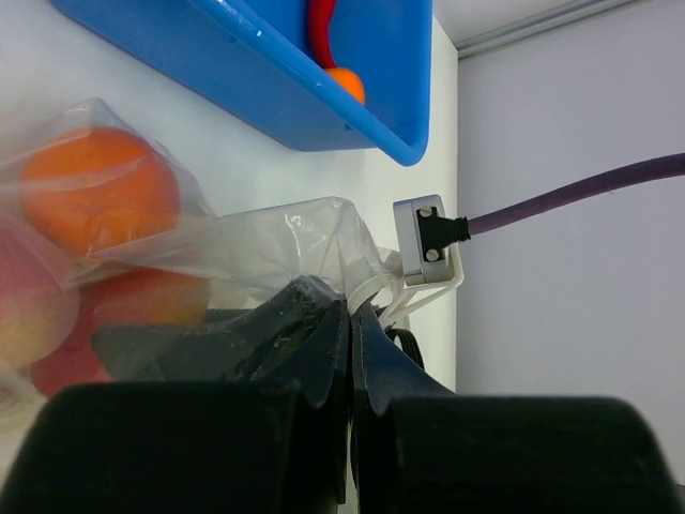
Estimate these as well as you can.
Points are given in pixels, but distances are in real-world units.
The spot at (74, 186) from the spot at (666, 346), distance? 739 mm
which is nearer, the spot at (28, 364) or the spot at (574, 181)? the spot at (28, 364)
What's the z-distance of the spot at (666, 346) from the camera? 603 mm
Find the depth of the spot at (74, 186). 201 mm
